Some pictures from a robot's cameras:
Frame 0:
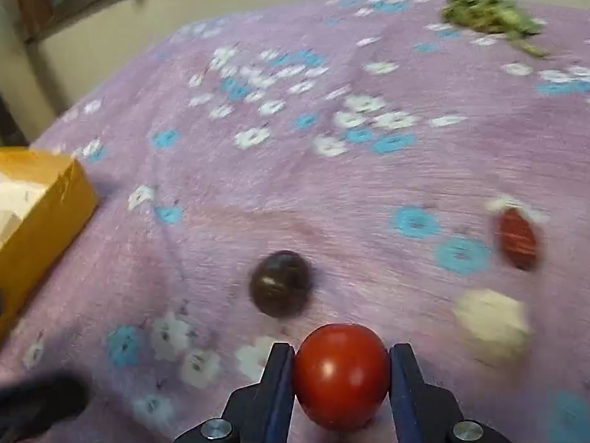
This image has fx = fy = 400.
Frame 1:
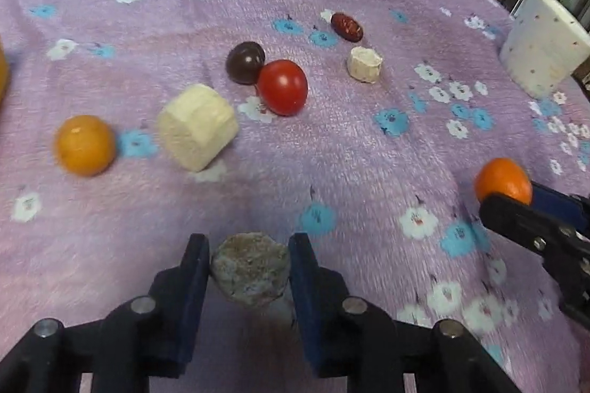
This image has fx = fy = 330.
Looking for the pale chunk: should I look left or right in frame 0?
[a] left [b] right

[b]

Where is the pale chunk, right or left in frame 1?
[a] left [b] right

[a]

